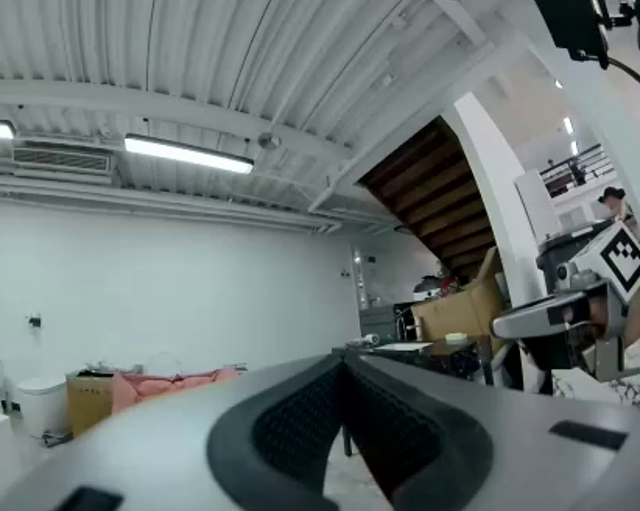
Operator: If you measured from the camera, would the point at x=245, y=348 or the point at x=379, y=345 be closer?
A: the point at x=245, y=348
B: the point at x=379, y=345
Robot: B: the point at x=379, y=345
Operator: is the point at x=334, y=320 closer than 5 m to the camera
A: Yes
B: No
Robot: A: Yes
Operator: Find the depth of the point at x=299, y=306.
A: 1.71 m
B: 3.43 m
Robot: B: 3.43 m
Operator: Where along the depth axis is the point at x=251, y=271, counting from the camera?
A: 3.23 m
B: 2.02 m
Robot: A: 3.23 m
